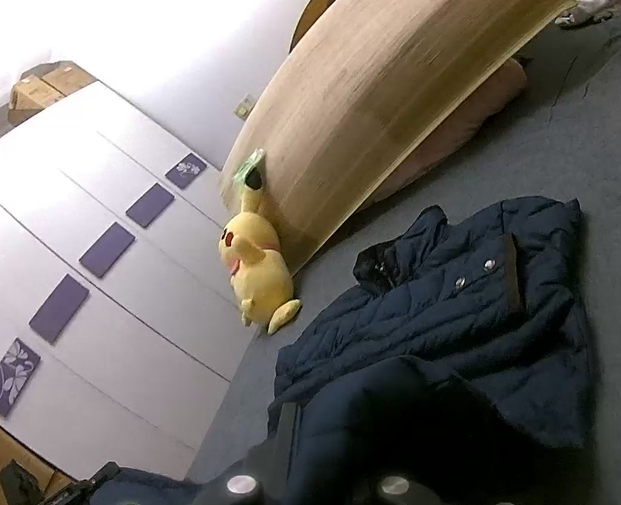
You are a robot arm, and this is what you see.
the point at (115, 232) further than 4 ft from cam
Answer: Yes
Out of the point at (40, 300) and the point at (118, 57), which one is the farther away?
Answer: point at (118, 57)
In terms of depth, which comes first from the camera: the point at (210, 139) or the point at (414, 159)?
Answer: point at (414, 159)
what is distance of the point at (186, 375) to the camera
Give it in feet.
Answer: 5.3
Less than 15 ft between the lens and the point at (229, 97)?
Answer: Yes
